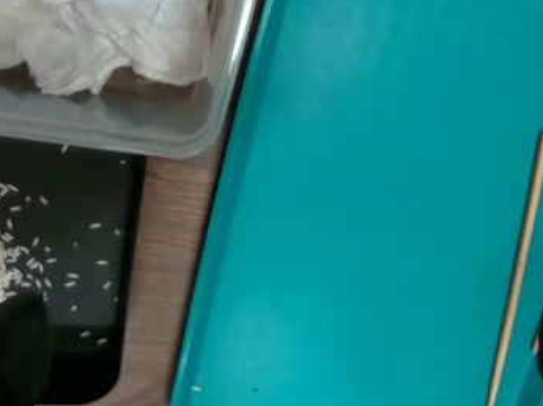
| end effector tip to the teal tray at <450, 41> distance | 29.4 centimeters |
